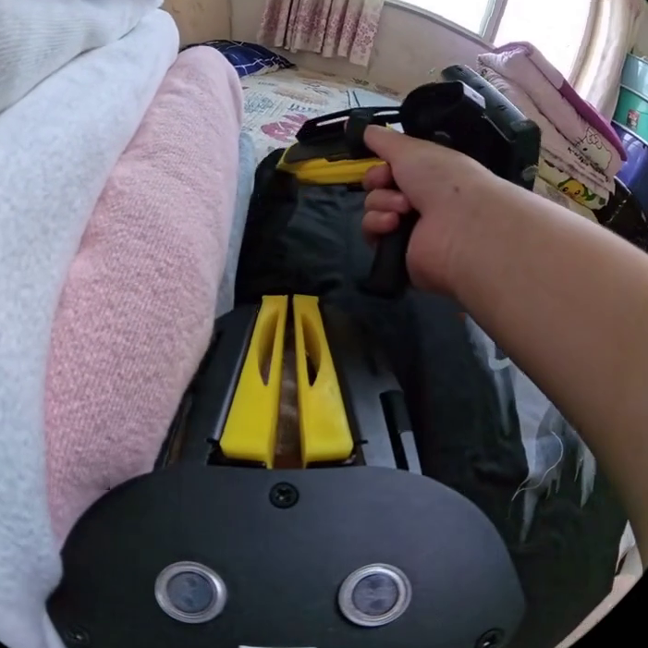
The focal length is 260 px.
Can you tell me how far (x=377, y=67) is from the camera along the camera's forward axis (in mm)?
1154

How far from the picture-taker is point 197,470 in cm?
5.0

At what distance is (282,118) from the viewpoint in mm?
483

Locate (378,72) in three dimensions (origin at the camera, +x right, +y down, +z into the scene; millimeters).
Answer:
(430, -1626, 1186)

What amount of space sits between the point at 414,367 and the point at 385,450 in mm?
168

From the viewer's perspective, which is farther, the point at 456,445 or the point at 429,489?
the point at 456,445

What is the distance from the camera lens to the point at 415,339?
23.6cm

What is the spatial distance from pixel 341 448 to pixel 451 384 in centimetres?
18.7

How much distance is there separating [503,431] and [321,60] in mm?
2041

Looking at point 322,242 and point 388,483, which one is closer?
point 388,483

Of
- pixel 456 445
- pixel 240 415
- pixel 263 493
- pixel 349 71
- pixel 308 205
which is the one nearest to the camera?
pixel 263 493

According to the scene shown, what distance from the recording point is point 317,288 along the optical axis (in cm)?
25.1

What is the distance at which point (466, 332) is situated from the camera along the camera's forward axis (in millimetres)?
253

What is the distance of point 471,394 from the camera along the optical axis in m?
0.22

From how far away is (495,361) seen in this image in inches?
9.65

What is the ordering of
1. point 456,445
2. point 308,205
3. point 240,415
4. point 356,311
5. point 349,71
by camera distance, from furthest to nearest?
point 349,71 → point 308,205 → point 356,311 → point 456,445 → point 240,415

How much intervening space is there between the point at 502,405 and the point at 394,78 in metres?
1.98

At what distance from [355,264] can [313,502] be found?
25.2cm

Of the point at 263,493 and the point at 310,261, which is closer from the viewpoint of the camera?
the point at 263,493

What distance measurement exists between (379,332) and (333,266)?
8.6 centimetres

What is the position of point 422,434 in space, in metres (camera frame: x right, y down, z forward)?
(0.079, 0.087, 0.190)

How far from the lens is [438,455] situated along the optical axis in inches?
7.18

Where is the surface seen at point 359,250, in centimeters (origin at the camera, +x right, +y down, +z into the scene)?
(4.1, -8.4, 28.9)
